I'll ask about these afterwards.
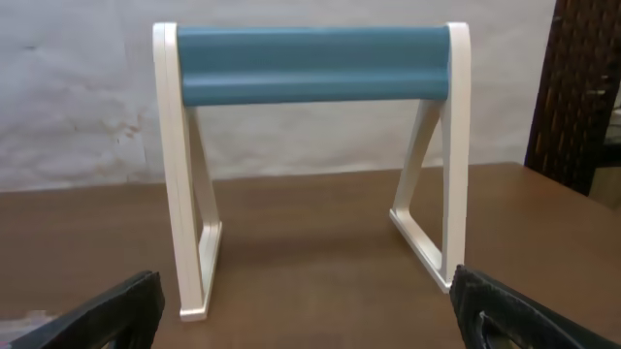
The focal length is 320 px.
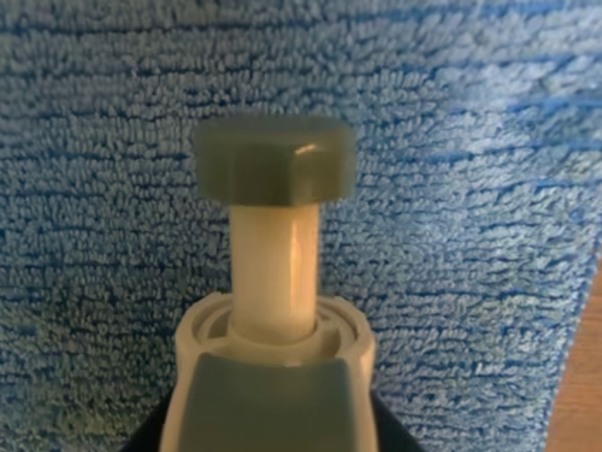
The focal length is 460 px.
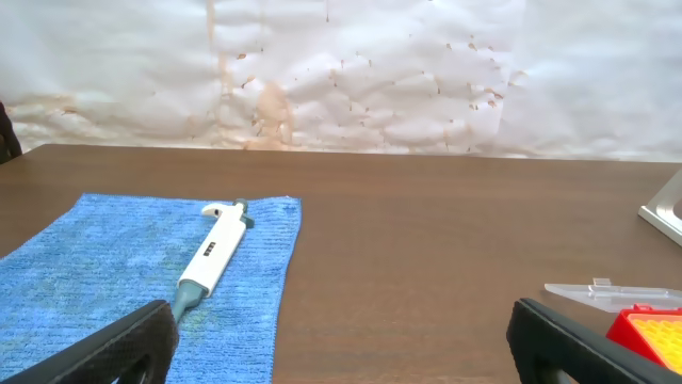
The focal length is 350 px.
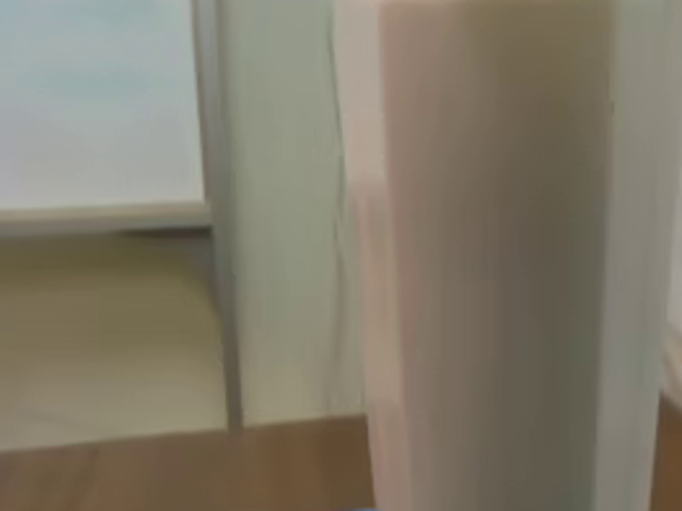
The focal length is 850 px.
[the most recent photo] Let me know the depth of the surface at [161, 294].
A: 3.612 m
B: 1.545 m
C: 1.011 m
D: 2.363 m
B
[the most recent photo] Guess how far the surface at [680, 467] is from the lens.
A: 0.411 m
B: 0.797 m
B
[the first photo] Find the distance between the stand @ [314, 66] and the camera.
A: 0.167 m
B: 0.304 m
B
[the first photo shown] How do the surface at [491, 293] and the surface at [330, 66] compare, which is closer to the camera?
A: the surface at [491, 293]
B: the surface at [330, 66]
A
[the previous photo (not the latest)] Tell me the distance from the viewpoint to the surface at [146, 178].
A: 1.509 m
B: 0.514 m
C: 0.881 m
B
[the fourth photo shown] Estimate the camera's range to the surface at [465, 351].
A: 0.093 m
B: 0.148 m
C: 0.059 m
C
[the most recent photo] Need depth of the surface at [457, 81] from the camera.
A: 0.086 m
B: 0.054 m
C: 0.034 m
B
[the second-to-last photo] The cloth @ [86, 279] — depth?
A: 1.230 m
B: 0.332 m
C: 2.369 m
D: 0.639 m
B
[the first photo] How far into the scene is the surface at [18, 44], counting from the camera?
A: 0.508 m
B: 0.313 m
A
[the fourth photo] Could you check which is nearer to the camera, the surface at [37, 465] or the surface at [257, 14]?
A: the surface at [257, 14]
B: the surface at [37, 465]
B
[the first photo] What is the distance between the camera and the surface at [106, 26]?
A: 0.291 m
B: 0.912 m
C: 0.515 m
C
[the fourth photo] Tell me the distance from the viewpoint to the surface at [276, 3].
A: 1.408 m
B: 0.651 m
A
